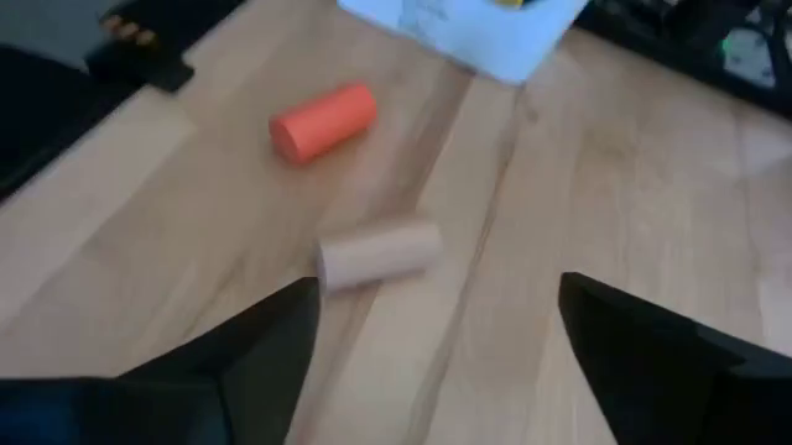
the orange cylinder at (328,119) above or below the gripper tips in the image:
above
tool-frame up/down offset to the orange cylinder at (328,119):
3.2 cm up
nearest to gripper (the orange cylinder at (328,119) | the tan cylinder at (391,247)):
the tan cylinder
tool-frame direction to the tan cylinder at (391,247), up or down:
down
